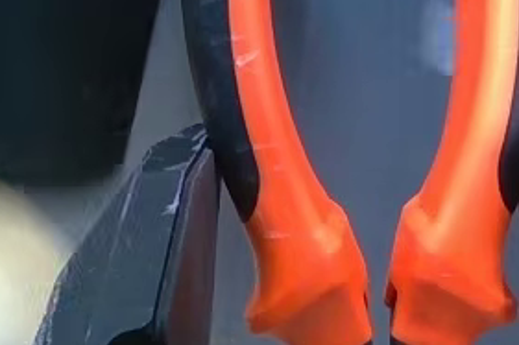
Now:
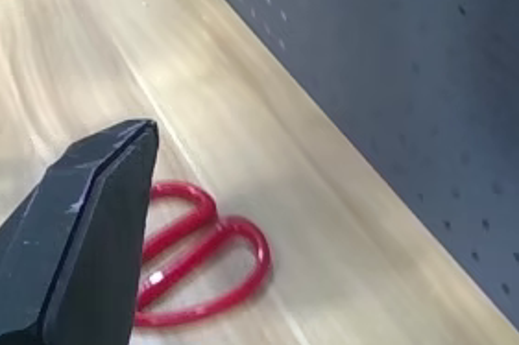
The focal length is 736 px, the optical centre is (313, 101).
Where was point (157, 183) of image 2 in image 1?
out of view
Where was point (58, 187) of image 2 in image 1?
on the gripper
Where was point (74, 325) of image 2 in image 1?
on the gripper
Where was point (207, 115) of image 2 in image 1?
out of view
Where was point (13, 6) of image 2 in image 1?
out of view
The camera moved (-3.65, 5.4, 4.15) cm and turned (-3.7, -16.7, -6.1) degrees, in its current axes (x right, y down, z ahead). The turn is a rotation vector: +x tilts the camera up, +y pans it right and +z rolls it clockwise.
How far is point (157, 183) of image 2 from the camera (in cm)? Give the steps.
In image 1: out of view, so can't triangulate
Depth ≈ 41.7 cm
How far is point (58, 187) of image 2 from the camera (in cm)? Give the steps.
In image 1: it moves with the camera, so can't triangulate
Depth ≈ 10.0 cm
